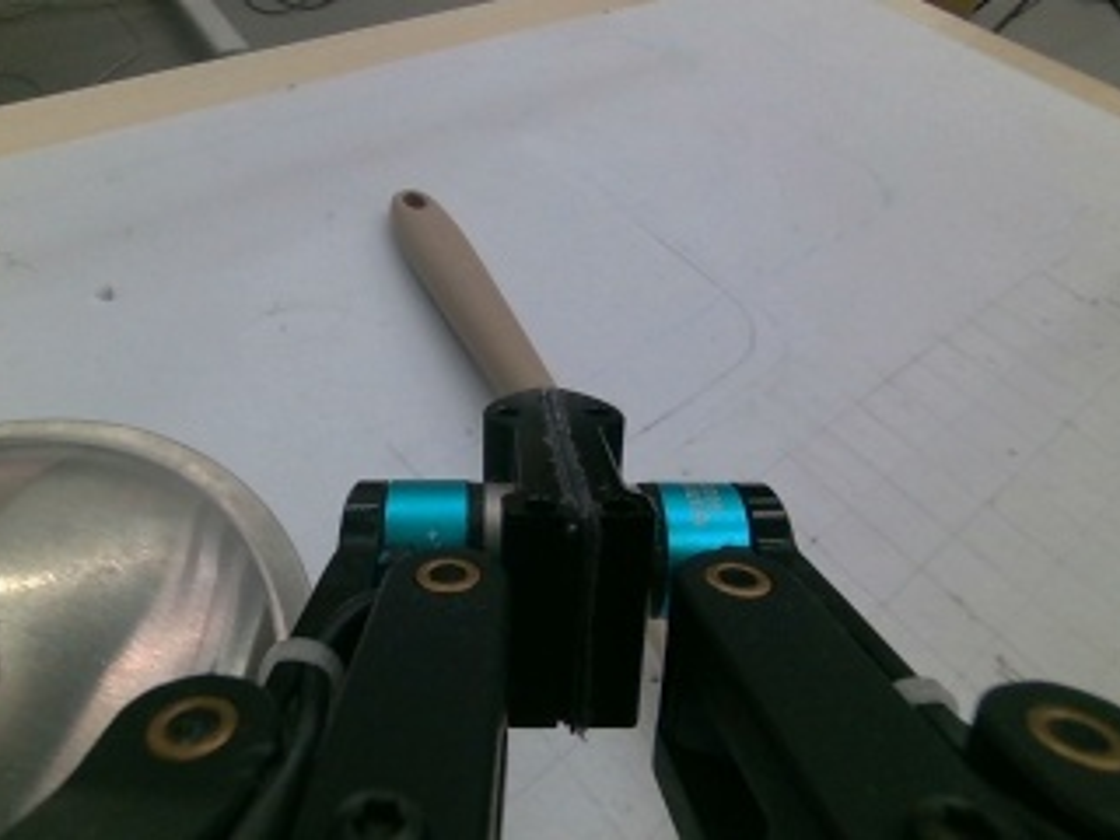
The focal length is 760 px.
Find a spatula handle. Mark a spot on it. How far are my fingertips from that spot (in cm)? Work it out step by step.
Where the fingertips would meet: pixel (537, 470), depth ≈ 11.4 cm
Spatula handle: pixel (467, 295), depth ≈ 24.4 cm
Ahead = object depth − fingertip depth = 24.4 − 11.4 = 13.0 cm
Right of the fingertips ≈ -1.1 cm
Down from the fingertips ≈ -4.7 cm
Straight-line distance = √(ahead² + right² + down²) = √(13.0² + (-1.1)² + (-4.7)²) = 13.9 cm
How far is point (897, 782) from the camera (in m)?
0.05
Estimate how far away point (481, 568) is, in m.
0.07
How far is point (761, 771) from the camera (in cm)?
5.5
